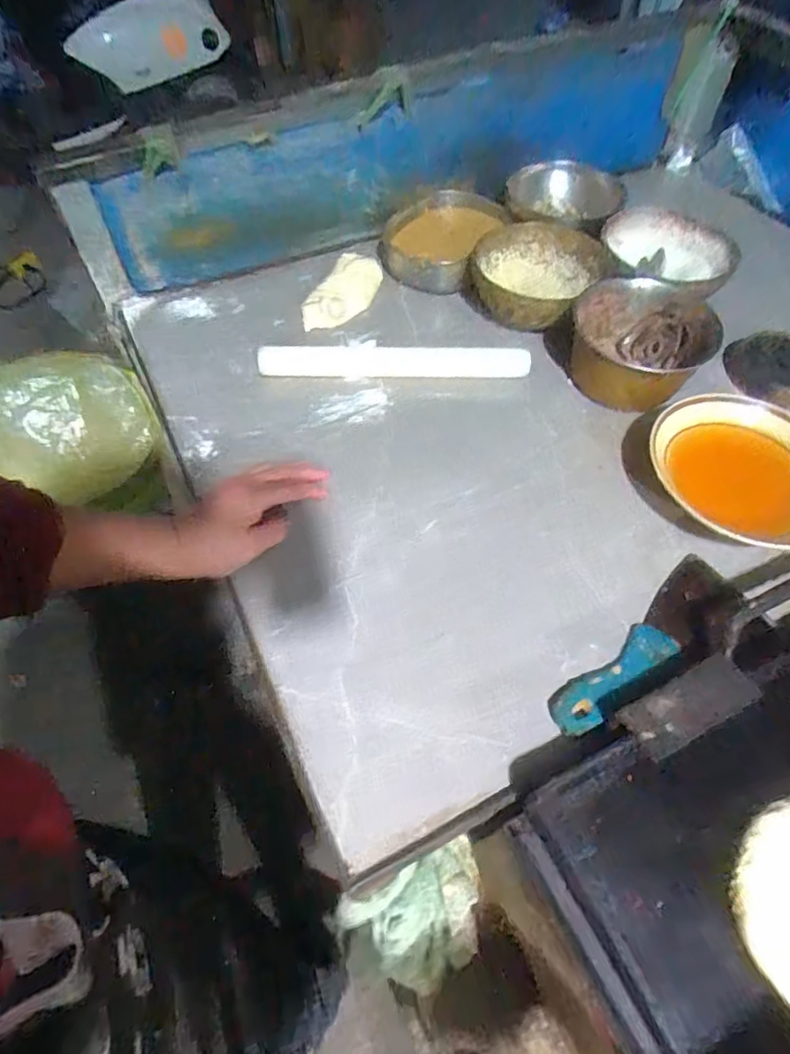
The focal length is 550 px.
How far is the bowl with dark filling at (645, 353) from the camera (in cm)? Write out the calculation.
Opposite edges: (571, 343), (722, 343)
Real size ≈ 16.0 cm
Size in pixels = 722 - 571 = 151 px
Distance = focal length · real size / size in pixels = 550 · 16.0 / 151 = 58.3 cm
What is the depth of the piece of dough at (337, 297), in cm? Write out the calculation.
Opposite edges: (368, 255), (306, 332)
Real size ≈ 12.0 cm
Size in pixels = √((368 - 306)² + (332 - 255)²) = 99 px
Distance = focal length · real size / size in pixels = 550 · 12.0 / 99 = 66.7 cm
